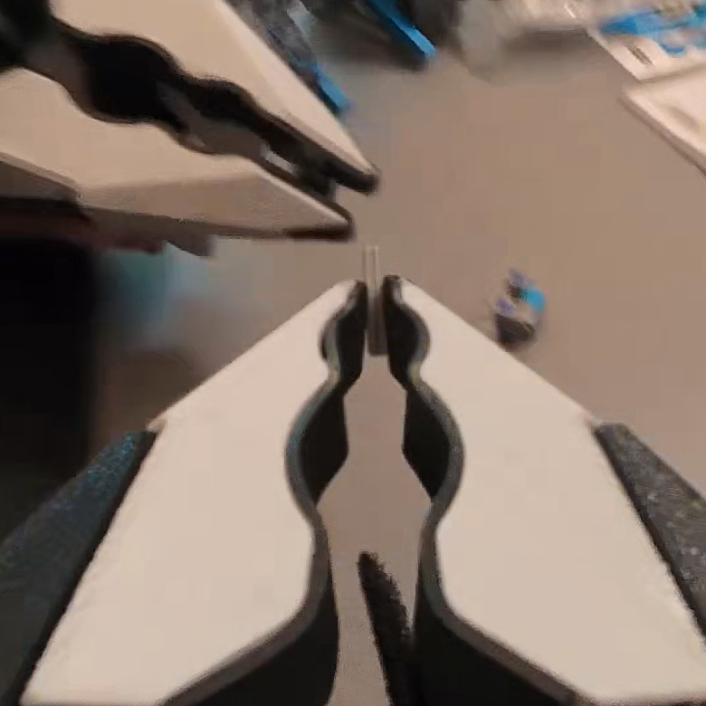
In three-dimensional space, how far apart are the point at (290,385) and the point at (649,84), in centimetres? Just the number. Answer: 34
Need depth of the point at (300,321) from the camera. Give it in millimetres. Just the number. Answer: 118
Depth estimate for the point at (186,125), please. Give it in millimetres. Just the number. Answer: 213
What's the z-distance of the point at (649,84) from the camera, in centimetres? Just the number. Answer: 37
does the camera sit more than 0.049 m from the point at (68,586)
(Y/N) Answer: Y.
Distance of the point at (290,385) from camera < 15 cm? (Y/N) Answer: Y.
